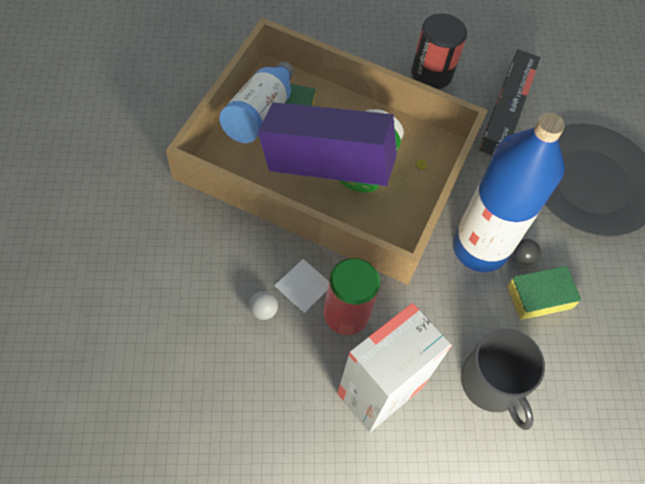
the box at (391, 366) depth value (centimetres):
79.4
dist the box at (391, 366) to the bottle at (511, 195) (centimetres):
26.4
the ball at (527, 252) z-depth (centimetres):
103.8
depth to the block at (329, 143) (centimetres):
96.1
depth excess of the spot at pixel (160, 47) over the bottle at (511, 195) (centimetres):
34.8
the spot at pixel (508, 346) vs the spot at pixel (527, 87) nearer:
spot at pixel (508, 346)
